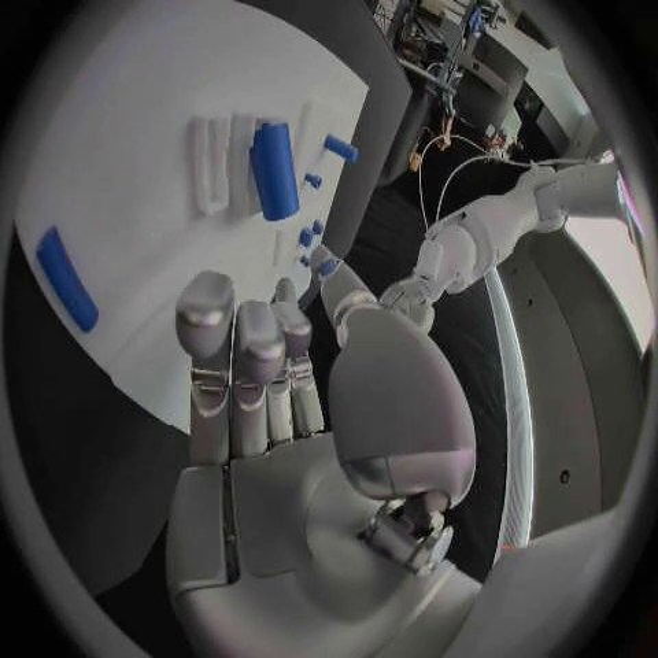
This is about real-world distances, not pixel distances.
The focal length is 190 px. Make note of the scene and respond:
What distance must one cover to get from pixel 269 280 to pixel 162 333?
0.171 m

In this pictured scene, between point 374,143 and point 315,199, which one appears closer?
point 315,199

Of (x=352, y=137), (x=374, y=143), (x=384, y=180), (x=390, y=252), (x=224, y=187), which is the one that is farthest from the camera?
(x=390, y=252)

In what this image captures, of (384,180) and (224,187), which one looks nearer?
(224,187)

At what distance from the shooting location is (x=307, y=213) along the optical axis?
0.268 meters

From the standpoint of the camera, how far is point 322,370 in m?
0.890

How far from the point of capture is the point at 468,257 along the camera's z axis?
265 mm

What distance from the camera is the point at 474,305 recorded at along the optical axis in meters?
1.772

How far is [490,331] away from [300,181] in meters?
2.479

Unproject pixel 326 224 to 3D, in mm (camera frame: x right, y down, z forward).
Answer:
(7, -192, 397)

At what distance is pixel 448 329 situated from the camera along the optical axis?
1.363m

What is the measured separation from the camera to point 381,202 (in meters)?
2.039

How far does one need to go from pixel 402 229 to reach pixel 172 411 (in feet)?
7.376

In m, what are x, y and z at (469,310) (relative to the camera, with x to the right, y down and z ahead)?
(1.602, -0.161, 1.654)

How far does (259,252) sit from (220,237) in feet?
0.238

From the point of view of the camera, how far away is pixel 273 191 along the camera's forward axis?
0.126m

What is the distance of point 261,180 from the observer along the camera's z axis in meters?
0.120

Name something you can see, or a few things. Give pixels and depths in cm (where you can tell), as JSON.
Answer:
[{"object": "white slot block", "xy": [209, 162], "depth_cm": 9.0}, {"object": "blue cylinder", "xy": [274, 170], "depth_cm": 11.6}, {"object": "long blue bar", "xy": [66, 278]}]
